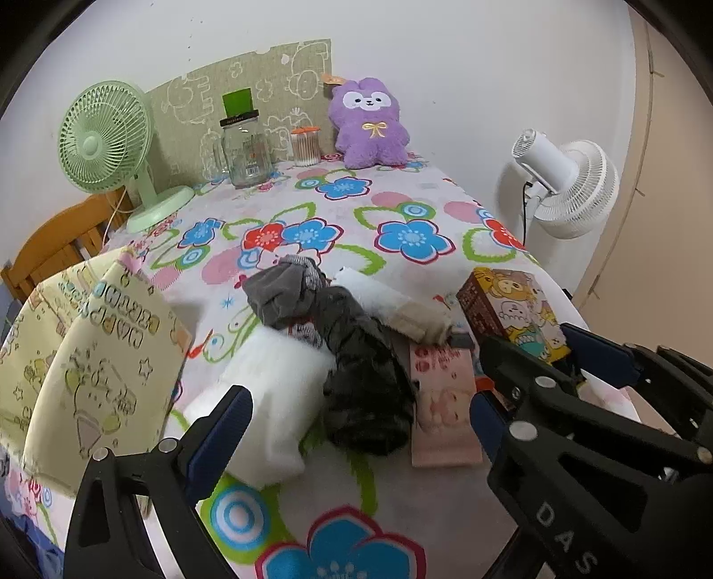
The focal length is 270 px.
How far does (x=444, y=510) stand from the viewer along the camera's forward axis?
0.109 metres

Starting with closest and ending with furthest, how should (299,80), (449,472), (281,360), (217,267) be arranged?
(449,472), (281,360), (217,267), (299,80)

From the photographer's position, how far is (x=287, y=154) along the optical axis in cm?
52.9

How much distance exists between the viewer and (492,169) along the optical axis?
617 mm

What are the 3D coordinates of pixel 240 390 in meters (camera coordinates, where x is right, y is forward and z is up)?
(-0.049, 0.102, -0.032)

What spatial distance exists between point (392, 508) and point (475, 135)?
74.7 centimetres

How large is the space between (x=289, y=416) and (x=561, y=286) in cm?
133.9

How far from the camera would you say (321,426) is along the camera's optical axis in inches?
5.80

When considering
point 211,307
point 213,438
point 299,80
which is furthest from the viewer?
point 299,80

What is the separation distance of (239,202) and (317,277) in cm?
29.7

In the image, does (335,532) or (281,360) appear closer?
(335,532)

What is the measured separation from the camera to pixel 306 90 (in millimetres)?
429

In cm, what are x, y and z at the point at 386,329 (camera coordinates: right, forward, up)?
(1.9, 19.0, -1.3)

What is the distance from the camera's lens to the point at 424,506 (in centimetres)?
11.2

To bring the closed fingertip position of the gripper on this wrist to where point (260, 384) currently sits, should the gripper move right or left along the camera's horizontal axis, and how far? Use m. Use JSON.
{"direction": "left", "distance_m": 0.055}

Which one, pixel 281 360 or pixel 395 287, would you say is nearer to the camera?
pixel 281 360

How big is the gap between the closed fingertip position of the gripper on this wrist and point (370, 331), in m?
0.026

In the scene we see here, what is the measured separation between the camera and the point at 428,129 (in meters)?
0.529

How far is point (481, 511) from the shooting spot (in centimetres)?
10.5

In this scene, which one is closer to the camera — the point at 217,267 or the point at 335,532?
the point at 335,532

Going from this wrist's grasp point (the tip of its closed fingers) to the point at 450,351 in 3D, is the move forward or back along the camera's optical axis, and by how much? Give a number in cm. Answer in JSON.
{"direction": "forward", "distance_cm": 3.6}

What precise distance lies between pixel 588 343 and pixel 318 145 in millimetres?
547

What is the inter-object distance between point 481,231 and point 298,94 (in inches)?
18.79

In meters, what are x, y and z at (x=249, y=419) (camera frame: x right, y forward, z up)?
(-0.047, 0.105, -0.047)

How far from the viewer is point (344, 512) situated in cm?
11.3

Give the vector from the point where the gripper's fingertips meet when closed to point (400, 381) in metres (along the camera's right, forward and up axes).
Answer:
(0.021, 0.002, 0.000)

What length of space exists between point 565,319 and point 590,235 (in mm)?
1059
